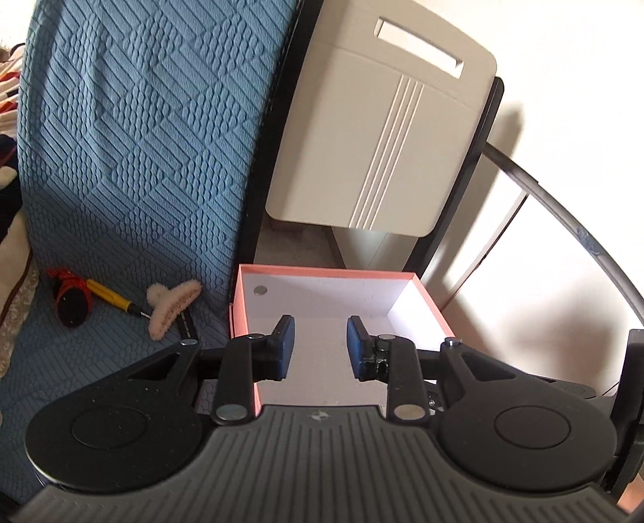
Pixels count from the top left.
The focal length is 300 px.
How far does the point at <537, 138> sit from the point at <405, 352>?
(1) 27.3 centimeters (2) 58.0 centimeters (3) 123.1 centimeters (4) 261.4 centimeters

2

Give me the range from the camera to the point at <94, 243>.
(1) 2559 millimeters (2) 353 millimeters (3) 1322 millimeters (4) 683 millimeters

2

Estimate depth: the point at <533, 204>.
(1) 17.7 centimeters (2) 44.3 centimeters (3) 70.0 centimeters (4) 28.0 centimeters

2

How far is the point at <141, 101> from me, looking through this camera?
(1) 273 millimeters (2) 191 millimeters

1

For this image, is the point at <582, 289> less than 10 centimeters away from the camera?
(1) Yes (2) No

2

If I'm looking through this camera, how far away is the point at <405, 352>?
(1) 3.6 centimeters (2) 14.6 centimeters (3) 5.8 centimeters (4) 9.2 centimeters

4

